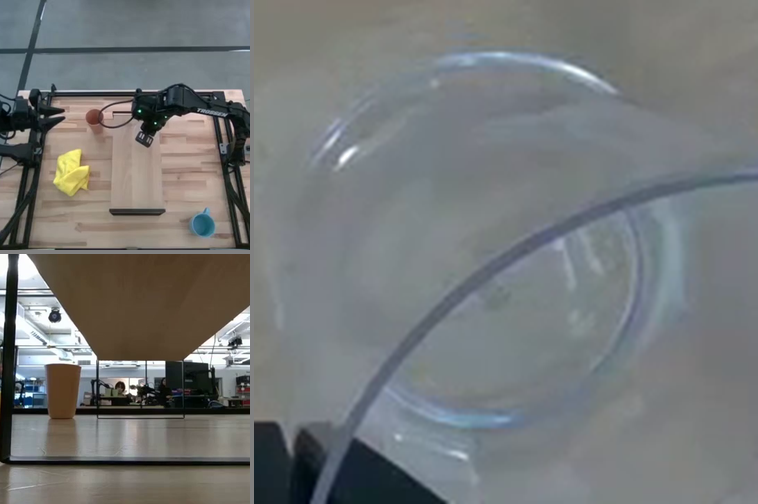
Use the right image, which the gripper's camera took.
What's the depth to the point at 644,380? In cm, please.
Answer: around 19 cm
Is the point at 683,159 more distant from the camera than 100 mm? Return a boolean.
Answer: true
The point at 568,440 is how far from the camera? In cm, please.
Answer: around 19 cm
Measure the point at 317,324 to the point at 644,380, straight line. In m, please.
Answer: around 0.06 m
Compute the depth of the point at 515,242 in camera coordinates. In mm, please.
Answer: around 186 mm
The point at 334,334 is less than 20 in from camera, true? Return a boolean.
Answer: true
